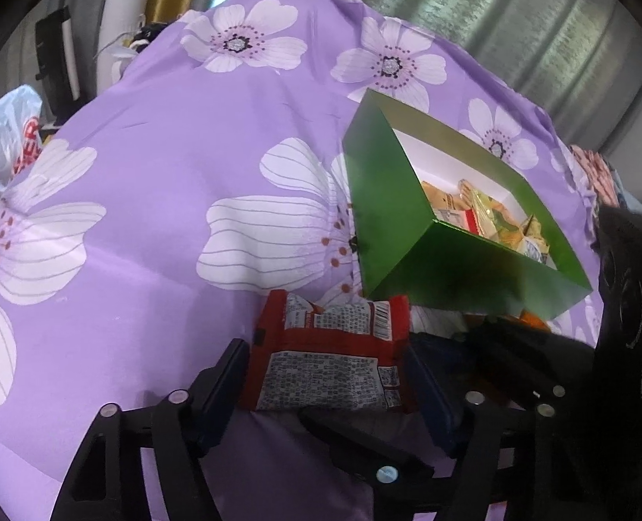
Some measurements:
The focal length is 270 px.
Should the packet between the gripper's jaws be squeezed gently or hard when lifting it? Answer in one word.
Gently
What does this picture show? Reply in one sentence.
A black gripper is at a red packet with printed labels on a flowered purple cloth, beside an open green box with small packets inside.
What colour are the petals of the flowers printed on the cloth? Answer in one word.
White
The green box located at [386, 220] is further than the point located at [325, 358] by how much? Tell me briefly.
Close to 1.4 inches.
